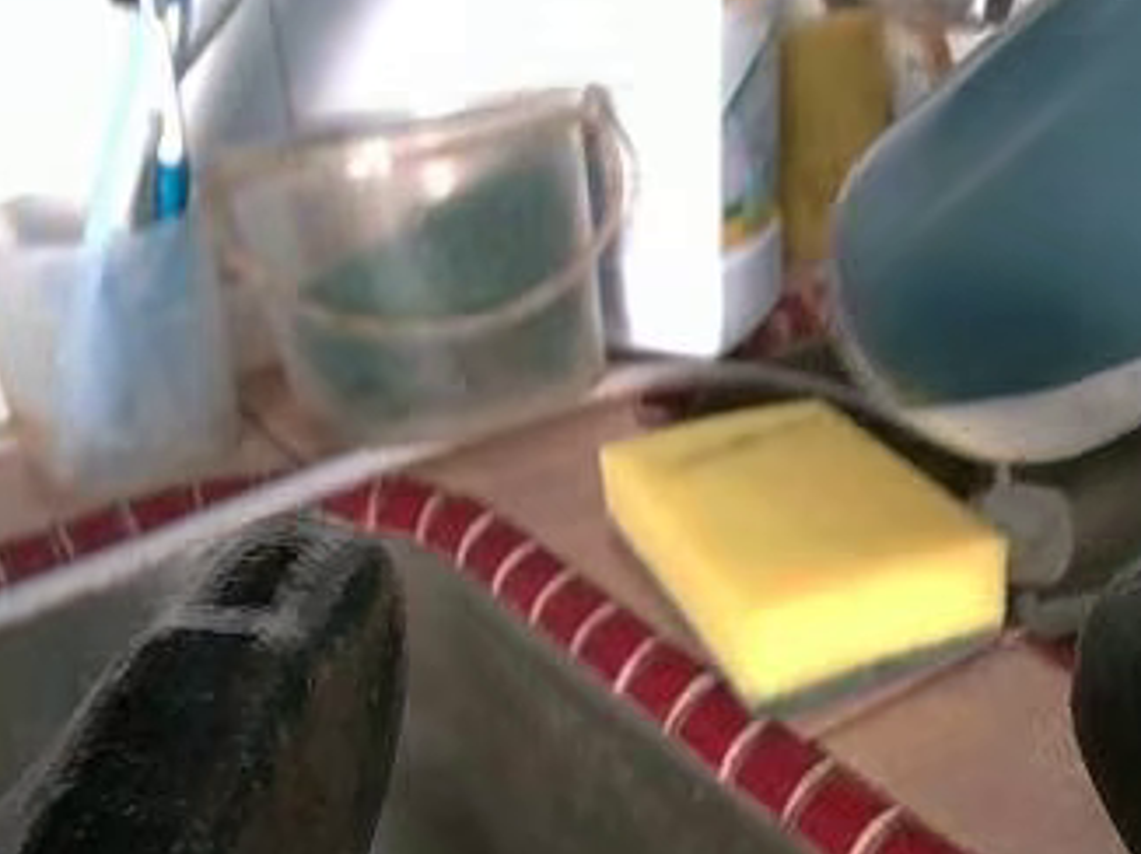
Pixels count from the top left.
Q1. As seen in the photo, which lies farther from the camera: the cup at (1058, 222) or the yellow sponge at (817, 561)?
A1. yellow sponge

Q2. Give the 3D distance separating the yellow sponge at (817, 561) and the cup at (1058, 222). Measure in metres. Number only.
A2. 0.107

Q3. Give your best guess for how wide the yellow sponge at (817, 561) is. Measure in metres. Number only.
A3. 0.073

